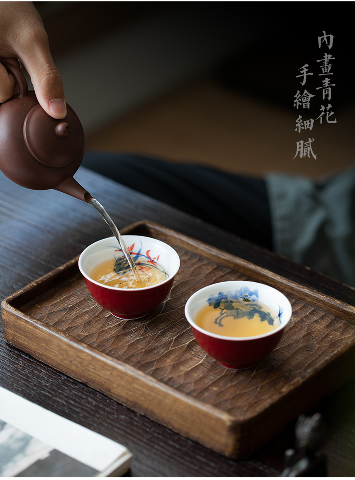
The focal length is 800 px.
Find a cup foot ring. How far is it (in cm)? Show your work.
Location: (128, 316)
Opposite edges: (111, 314), (146, 314)
Size in the image = 146 - 111 = 35 px
Actual size ≈ 2.5 cm
Depth = focal length × actual size / size in the image = 800 × 2.5 / 35 = 57.1 cm
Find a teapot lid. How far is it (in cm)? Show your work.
Location: (52, 137)
Opposite edges: (24, 120), (78, 153)
Size in the image = √((78 - 24)² + (153 - 120)²) = 63 px
Actual size ≈ 4.3 cm
Depth = focal length × actual size / size in the image = 800 × 4.3 / 63 = 54.6 cm
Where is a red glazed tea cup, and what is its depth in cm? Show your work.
Location: (239, 344)
Opposite edges: (191, 327), (290, 317)
Size in the image = √((290 - 191)² + (327 - 317)²) = 100 px
Actual size ≈ 6.4 cm
Depth = focal length × actual size / size in the image = 800 × 6.4 / 100 = 51.2 cm
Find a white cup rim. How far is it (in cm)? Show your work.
Location: (236, 284)
Opposite edges: (184, 308), (291, 313)
Size in the image = √((291 - 184)² + (313 - 308)²) = 107 px
Actual size ≈ 7.0 cm
Depth = focal length × actual size / size in the image = 800 × 7.0 / 107 = 52.3 cm
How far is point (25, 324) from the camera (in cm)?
54.7
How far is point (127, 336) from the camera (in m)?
0.55
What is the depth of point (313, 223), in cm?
83.0
